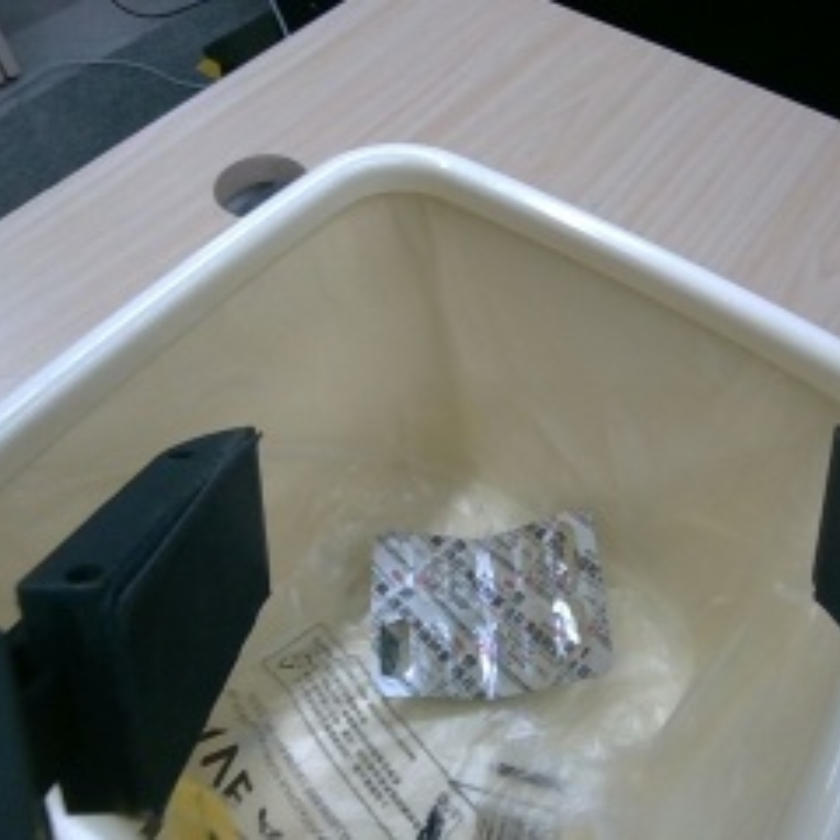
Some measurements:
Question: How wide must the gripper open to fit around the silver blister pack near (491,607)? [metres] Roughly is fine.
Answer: 0.05 metres

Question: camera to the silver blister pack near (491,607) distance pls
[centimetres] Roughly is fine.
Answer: 26 centimetres

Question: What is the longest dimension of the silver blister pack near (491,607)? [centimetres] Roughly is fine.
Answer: 8 centimetres

